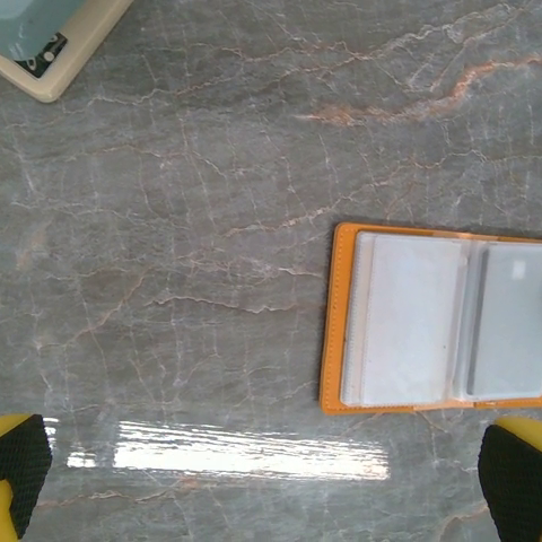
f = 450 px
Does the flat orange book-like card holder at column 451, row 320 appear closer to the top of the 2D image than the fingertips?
yes
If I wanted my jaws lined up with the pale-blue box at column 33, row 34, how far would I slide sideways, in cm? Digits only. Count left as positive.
8.0
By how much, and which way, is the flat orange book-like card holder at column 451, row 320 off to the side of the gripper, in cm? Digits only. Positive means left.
-10.5
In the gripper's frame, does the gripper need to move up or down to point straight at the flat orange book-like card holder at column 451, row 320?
down
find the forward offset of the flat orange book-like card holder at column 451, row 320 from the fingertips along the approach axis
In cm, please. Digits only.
14.6
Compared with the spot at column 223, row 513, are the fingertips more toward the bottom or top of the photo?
top
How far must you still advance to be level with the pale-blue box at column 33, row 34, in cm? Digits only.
10.1
